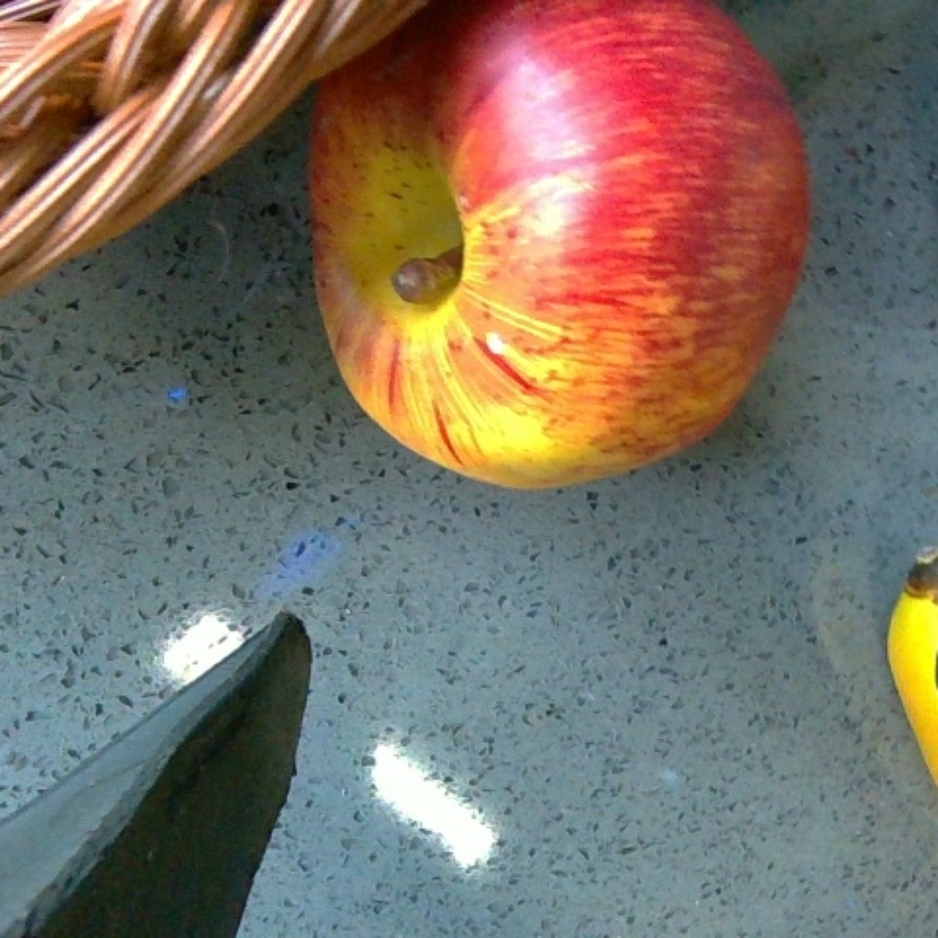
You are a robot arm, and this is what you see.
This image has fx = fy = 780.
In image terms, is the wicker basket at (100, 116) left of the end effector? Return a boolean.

true

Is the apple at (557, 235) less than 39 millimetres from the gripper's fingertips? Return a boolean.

false

